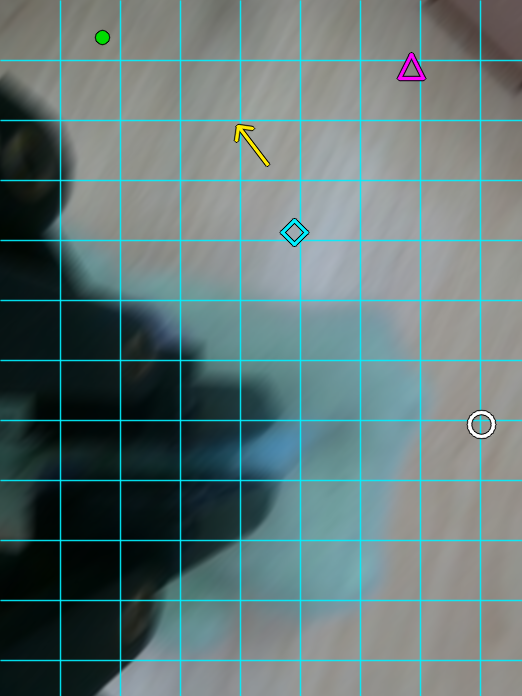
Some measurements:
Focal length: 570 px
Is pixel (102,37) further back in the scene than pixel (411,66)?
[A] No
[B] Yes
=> A
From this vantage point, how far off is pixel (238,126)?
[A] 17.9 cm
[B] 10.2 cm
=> A
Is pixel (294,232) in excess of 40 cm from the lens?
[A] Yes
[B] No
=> B
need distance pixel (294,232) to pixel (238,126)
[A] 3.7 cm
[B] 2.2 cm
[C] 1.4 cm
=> A
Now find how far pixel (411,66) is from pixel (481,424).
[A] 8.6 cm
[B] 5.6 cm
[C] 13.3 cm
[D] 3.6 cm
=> C
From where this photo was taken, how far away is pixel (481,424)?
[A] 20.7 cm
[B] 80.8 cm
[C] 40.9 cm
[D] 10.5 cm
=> A
